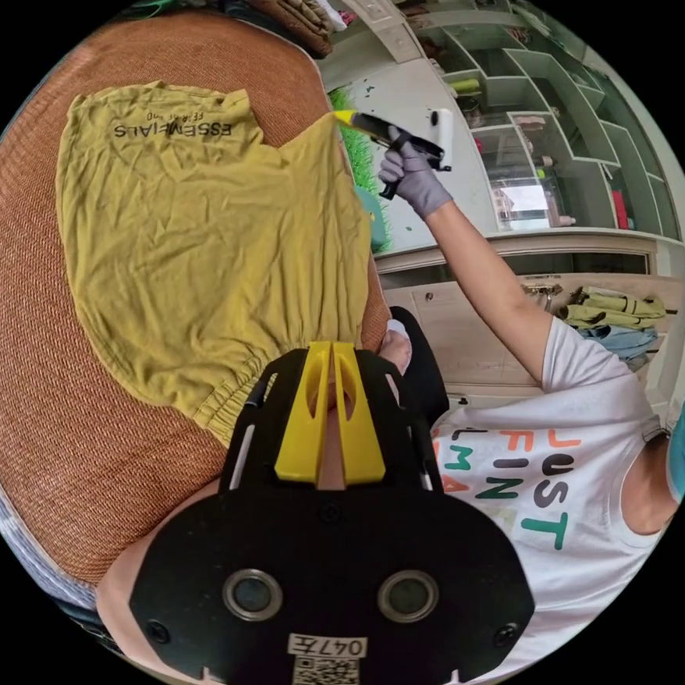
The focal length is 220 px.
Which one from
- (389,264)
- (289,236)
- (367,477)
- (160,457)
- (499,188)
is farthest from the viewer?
(389,264)

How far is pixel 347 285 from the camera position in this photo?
1.955ft

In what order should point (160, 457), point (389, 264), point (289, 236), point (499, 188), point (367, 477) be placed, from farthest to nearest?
point (389, 264), point (499, 188), point (289, 236), point (160, 457), point (367, 477)

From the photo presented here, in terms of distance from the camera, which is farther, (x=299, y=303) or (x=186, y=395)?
(x=299, y=303)

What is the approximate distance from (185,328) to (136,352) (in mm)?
81

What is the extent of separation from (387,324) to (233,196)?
0.633 meters

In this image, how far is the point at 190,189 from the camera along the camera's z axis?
0.859ft

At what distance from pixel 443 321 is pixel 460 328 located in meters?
0.173

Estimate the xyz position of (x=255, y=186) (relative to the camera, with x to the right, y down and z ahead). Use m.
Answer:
(-0.177, -0.325, 0.367)

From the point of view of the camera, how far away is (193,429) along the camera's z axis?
0.268 meters

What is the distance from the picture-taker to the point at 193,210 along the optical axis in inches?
10.70

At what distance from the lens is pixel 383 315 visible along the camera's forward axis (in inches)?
31.13

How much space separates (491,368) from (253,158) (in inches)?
98.54

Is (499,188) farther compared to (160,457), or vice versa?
(499,188)

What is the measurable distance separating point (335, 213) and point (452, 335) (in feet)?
5.680

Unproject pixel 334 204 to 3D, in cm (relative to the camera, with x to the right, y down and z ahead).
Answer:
(-2.1, -40.0, 56.4)

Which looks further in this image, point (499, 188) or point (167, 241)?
point (499, 188)

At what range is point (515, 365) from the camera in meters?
1.810

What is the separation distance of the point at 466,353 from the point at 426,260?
3.321ft

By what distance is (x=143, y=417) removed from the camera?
0.212 m

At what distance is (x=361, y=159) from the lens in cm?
174.4

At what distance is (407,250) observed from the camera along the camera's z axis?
1.984 metres

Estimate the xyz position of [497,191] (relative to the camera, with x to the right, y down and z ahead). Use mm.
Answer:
(1378, -1326, 1388)
